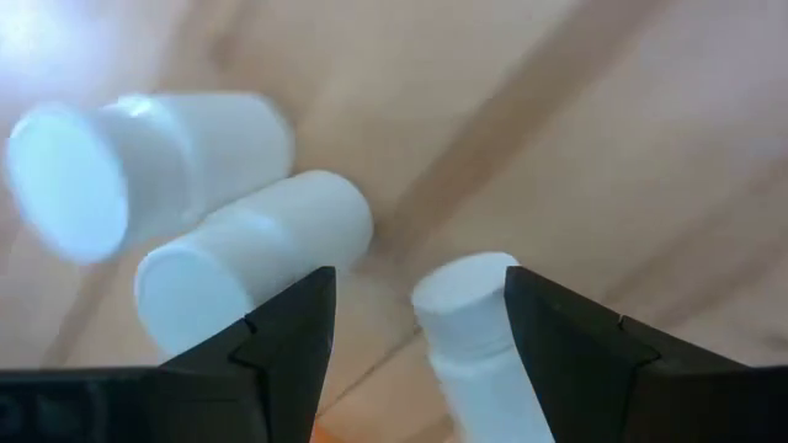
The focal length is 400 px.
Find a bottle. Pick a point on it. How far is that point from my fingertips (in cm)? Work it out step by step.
Where the fingertips would meet: pixel (430, 289), depth ≈ 10.9 cm
Bottle: pixel (124, 167), depth ≈ 9.2 cm
Ahead = object depth - fingertip depth = 9.2 - 10.9 = -1.7 cm
Right of the fingertips ≈ -7.2 cm
Down from the fingertips ≈ -3.1 cm
Total distance = √(ahead² + right² + down²) = √((-1.7)² + (-7.2)² + (-3.1)²) = 8.0 cm
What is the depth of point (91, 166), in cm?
9.2
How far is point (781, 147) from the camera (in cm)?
11.3
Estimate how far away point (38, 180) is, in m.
0.098
